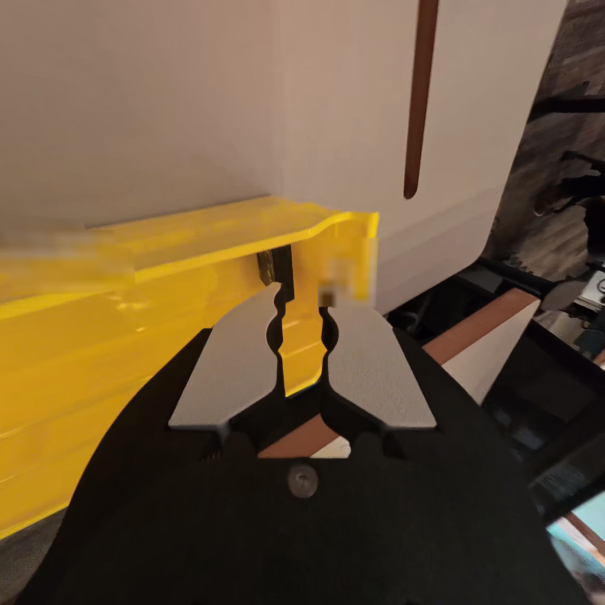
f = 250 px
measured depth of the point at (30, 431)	14.2 cm.
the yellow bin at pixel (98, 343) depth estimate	18.4 cm.
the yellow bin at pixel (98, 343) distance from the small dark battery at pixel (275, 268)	14.0 cm.
